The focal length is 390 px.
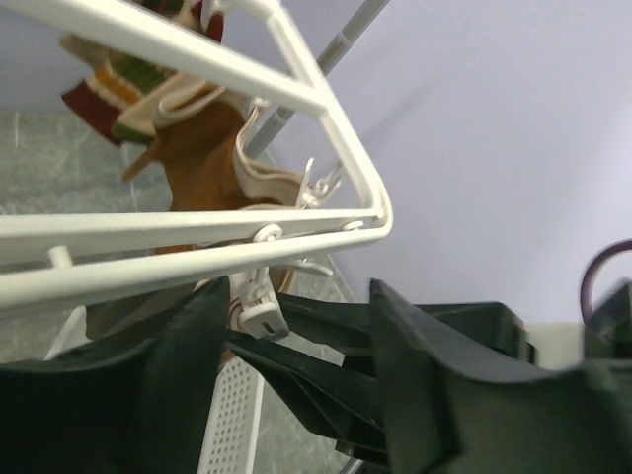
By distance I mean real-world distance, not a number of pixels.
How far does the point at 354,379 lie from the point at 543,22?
0.69 m

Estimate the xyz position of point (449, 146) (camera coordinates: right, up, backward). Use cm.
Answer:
(25.5, 17.5, -72.5)

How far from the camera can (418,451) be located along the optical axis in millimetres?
78

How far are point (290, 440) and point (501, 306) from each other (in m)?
0.52

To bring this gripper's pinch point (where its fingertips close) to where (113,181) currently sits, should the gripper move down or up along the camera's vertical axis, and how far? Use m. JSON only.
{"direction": "up", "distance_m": 0.109}

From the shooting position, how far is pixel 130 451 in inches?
2.87

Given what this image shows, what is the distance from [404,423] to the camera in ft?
0.29

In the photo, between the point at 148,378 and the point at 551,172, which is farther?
the point at 551,172

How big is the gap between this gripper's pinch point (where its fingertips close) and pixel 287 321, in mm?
35

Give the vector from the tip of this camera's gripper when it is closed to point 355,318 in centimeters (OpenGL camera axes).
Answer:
(2.4, -1.8, -2.7)

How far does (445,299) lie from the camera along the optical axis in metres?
0.79

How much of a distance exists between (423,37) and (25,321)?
0.76 metres

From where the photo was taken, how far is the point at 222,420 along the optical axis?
0.50 m

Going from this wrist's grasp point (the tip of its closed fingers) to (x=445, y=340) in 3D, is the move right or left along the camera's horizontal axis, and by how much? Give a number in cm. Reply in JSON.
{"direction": "right", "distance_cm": 3.6}

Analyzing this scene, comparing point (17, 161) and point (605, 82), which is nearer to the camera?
point (17, 161)

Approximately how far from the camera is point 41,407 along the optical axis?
50 mm

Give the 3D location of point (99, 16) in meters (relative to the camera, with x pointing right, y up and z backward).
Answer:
(-0.072, 0.075, -0.128)

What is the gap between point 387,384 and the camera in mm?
110

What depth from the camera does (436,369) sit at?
0.07 metres

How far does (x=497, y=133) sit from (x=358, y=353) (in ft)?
2.07

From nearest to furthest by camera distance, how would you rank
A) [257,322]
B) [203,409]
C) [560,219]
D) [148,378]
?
1. [148,378]
2. [203,409]
3. [257,322]
4. [560,219]

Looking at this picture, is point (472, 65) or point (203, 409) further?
point (472, 65)

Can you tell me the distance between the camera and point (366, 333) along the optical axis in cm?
17.1

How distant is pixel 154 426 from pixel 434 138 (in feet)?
2.45

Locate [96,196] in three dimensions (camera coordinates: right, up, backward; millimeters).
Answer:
(-325, 65, -571)

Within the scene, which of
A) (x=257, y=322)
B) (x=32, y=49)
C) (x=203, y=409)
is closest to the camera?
(x=203, y=409)

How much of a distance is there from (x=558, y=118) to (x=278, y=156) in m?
0.60
